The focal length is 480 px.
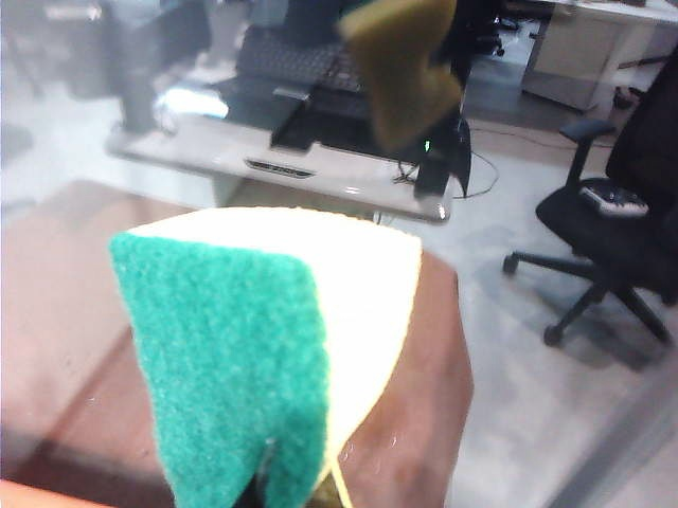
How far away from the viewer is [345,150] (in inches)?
40.49

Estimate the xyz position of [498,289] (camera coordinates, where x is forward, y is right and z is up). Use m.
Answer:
(1.862, 0.592, -0.143)

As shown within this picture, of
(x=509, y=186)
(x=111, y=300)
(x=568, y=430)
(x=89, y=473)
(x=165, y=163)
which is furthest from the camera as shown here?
(x=509, y=186)

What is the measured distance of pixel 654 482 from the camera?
130.2 cm

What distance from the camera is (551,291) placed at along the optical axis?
1.879 metres

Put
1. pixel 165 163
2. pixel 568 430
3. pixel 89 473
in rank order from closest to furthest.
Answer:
pixel 89 473 < pixel 165 163 < pixel 568 430

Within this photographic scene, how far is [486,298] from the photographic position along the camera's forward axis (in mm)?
1818

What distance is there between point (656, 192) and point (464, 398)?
1339 millimetres

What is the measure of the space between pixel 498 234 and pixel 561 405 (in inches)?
34.99

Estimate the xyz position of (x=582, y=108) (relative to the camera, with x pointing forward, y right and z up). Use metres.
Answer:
(3.429, 1.678, 1.021)

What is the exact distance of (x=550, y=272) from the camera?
77.61 inches

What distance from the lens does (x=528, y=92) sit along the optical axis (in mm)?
3715

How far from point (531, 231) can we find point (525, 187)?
1.370ft

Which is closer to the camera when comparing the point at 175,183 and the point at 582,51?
the point at 175,183

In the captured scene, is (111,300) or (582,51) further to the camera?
(582,51)

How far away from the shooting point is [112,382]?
1.921ft

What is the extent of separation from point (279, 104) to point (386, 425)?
0.720m

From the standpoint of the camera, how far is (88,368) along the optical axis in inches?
23.50

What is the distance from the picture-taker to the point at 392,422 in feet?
1.910

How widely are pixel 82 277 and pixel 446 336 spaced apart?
0.544 meters

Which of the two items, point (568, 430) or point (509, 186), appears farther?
point (509, 186)

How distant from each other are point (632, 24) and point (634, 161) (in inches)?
79.30

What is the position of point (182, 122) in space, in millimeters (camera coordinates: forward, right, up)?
(1048, -352, 283)
